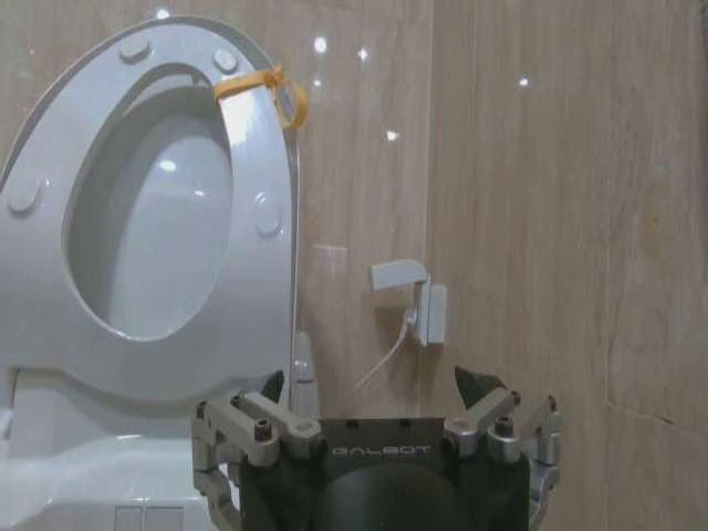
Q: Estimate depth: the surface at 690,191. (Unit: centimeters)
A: approximately 22.2 centimeters
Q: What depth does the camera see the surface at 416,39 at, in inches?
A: approximately 32.7 inches
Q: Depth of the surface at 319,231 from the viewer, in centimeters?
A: approximately 75.1 centimeters
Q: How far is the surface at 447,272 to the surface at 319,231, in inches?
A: approximately 11.0 inches
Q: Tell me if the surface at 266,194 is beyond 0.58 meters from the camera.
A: no
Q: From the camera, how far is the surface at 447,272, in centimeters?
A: approximately 62.4 centimeters
